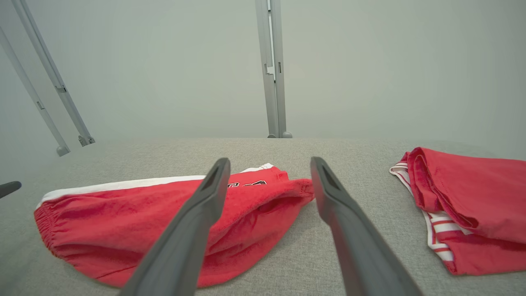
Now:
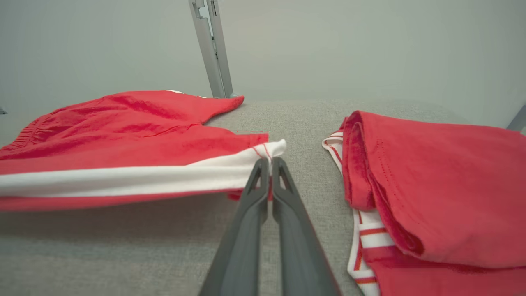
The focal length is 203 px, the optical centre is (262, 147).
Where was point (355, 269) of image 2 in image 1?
[432, 243]
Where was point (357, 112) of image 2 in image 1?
[419, 148]
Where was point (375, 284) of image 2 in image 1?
[449, 251]
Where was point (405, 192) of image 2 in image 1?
[461, 198]
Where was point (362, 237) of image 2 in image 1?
[434, 226]
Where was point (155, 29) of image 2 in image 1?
[230, 81]
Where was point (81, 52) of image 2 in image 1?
[168, 96]
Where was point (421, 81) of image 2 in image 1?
[459, 125]
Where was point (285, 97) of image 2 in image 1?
[332, 136]
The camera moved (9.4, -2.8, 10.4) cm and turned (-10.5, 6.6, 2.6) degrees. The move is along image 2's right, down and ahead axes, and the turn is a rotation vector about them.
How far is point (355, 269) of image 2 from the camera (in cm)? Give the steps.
Match in image 1: (432, 243)
Lens distortion: too large to triangulate
Depth ≈ 13.3 cm
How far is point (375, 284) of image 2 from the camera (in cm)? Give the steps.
Match in image 1: (449, 251)
Lens distortion: too large to triangulate
Depth ≈ 12.1 cm
